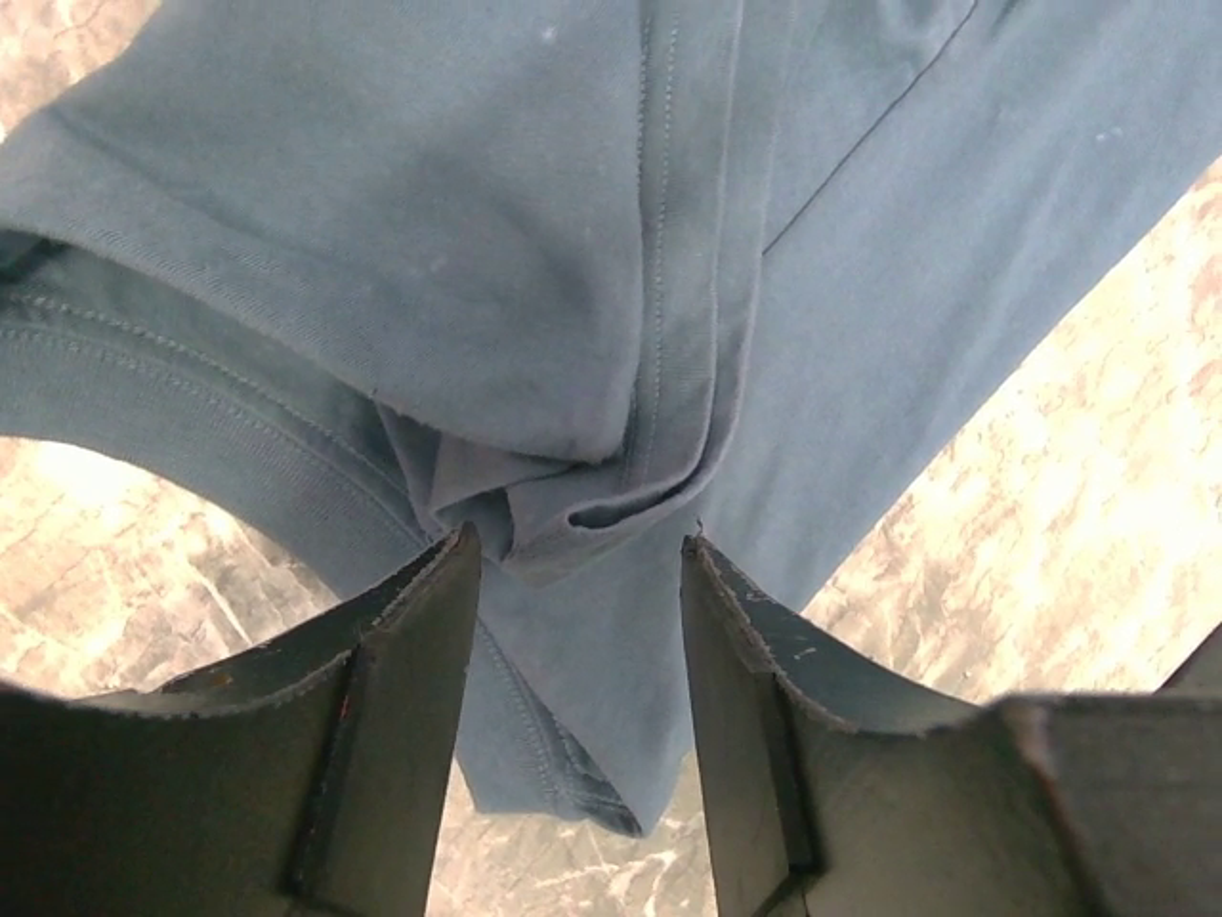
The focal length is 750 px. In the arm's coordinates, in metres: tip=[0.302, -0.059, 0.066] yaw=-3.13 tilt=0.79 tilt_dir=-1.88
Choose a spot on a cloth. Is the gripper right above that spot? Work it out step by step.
Cloth: at (583, 277)
Spot straight below the gripper: (561, 535)
Error right in the image ≈ 0.007 m
Error up in the image ≈ 0.055 m
Image right, in the arm's axes = (cos(yaw), sin(yaw)) = (cos(-3.13), sin(-3.13)) = (-1.000, -0.012)
Image up, in the arm's axes = (-sin(yaw), cos(yaw)) = (0.012, -1.000)
Move = error right * image right + error up * image up = 0.007 * (-1.000, -0.012) + 0.055 * (0.012, -1.000) = (-0.006, -0.055) m
New position = tip + move = (0.302, -0.059) + (-0.006, -0.055) = (0.296, -0.114) m
Length of the move = sqrt((-0.006)^2 + (-0.055)^2) = 0.055 m
Lined up (within 0.02 m)? 0.055 >= 0.02, so no
